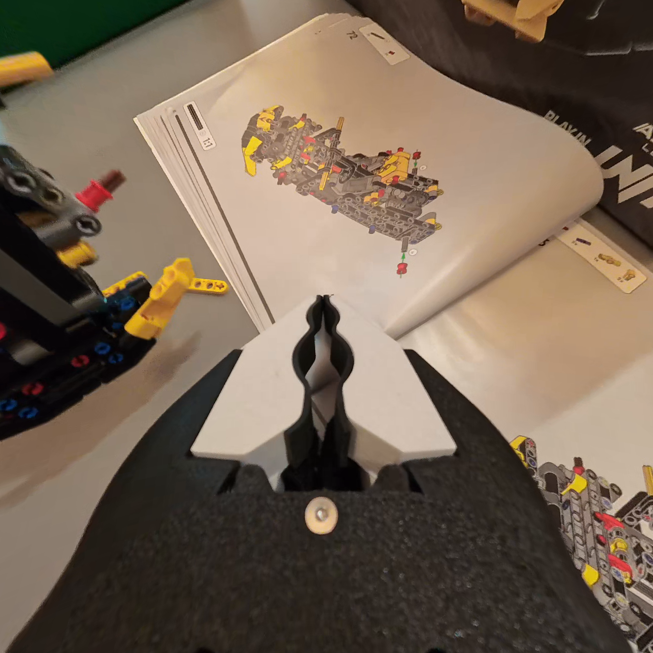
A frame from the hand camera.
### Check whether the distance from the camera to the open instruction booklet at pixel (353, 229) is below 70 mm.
Nope

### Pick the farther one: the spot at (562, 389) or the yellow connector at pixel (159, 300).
I'd go with the spot at (562, 389).

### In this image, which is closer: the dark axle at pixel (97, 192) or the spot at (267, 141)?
Pretty sure it's the dark axle at pixel (97, 192).

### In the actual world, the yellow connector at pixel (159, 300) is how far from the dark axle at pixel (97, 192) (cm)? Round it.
Around 4 cm.

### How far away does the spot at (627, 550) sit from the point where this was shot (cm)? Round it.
Maybe 11 cm.

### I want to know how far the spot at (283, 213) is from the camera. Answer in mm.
Somewhere near 175 mm.

